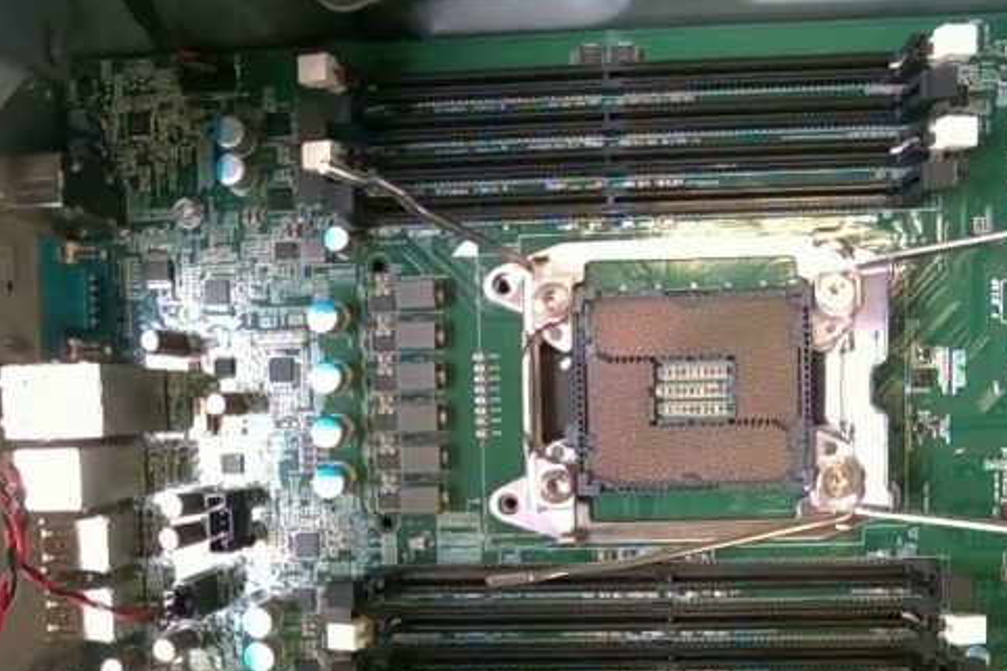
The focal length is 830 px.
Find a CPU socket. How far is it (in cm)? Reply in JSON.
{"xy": [700, 387], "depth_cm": 21.0}
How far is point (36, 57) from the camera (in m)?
0.171
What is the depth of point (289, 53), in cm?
21.3
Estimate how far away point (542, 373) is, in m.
0.213
